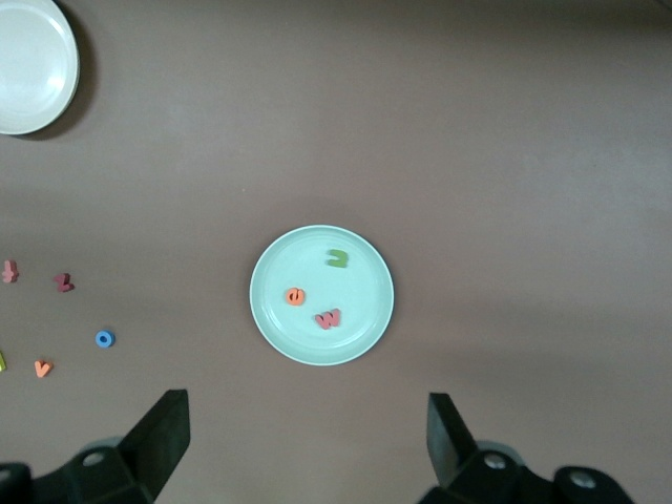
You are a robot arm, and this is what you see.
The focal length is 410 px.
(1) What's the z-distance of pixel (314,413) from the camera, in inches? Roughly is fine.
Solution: 24 inches
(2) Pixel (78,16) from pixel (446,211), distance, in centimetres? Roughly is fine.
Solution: 57 centimetres
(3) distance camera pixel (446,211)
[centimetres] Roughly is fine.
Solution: 56 centimetres
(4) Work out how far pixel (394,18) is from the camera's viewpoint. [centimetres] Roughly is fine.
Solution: 53 centimetres
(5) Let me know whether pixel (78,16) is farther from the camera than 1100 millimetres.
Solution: No
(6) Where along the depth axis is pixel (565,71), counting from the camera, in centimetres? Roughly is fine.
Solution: 53 centimetres
